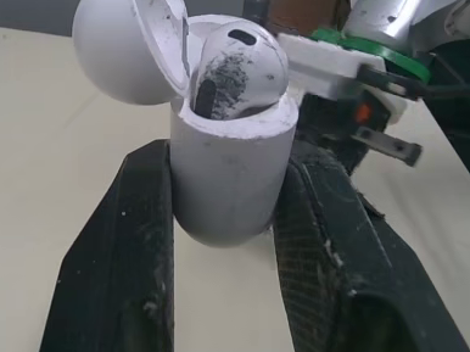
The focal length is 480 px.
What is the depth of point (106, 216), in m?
0.069
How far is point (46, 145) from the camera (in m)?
0.418
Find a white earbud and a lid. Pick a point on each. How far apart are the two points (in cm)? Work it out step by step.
White earbud: at (242, 80), depth: about 7.3 cm
Lid: at (130, 14), depth: about 7.0 cm
Offset in the image plane: about 1.9 cm
Depth offset = 7.3 - 7.0 = 0.3 cm
Straight-line distance = sqrt(offset in the image plane^2 + depth offset^2) = sqrt(1.9^2 + 0.3^2) = 1.9 cm
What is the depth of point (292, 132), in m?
0.075
